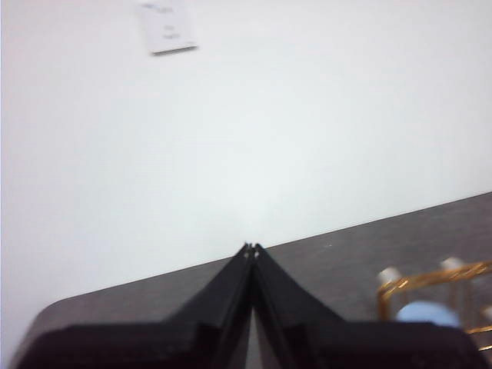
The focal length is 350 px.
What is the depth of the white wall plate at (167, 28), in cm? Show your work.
Actual size ~ 8.9 cm
Opposite edges: (142, 32), (188, 21)
Apparent size = sqrt((188 - 142)**2 + (32 - 21)**2) = 47 px
Depth = focal length * actual size / apparent size = 350 * 8.9 / 47 = 66.3 cm
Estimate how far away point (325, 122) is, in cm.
76.6
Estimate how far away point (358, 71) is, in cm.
74.6
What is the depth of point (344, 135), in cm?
78.4
